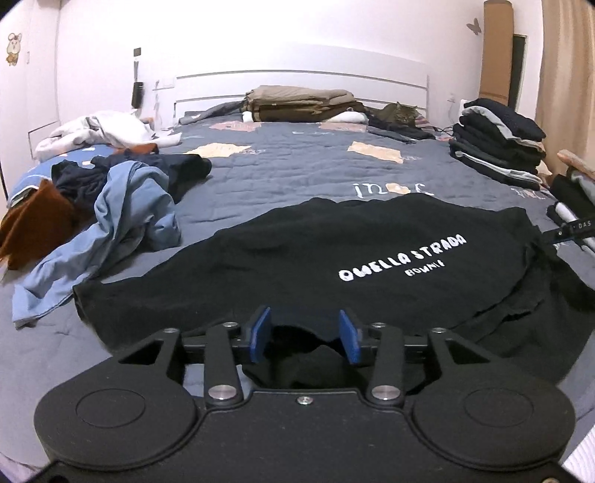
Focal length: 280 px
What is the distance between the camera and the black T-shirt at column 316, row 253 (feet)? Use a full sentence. The depth of the black T-shirt at column 316, row 253 is 1.1 feet.
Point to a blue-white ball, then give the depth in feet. I can't answer that: there isn't a blue-white ball in the photo.
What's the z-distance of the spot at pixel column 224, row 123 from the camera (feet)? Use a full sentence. The estimated depth of the spot at pixel column 224, row 123 from the camera is 4.4 feet.
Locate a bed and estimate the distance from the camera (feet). column 298, row 171, 2.2 feet
